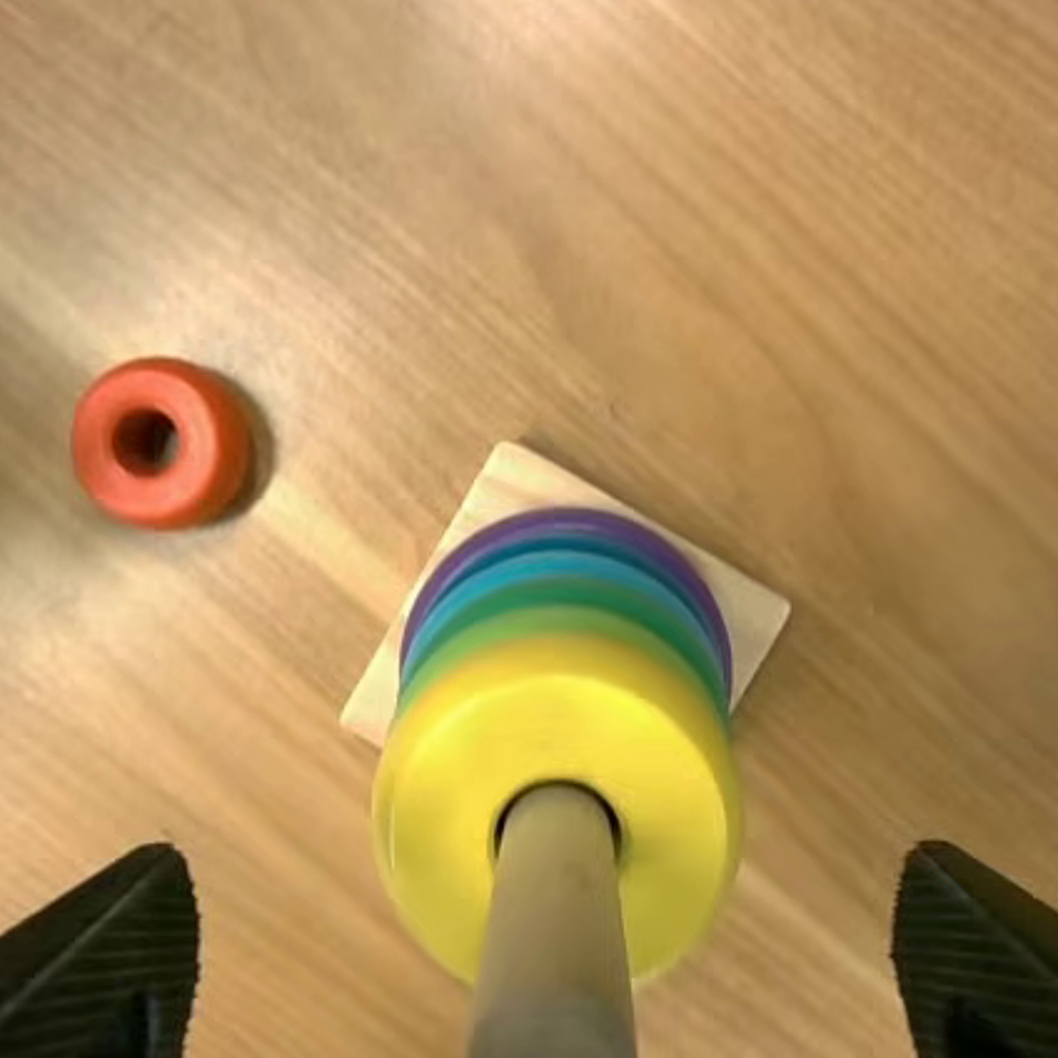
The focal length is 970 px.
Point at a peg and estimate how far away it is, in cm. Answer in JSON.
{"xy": [560, 964], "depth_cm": 9.7}
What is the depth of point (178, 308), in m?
0.255
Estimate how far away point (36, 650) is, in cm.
26.4
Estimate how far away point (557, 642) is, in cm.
14.4
